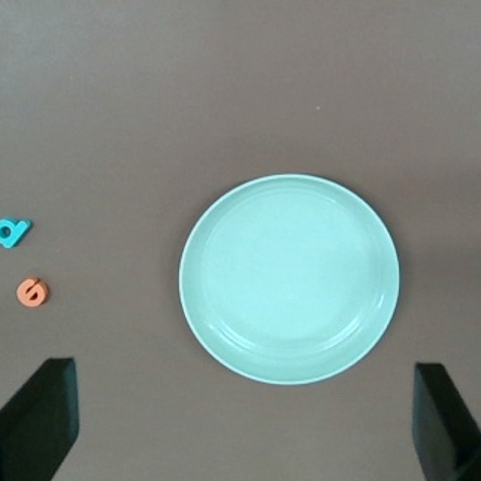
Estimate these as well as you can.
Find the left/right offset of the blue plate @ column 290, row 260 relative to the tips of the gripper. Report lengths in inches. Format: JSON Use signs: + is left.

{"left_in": -0.6}

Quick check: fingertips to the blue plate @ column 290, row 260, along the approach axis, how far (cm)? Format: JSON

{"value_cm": 36.8}

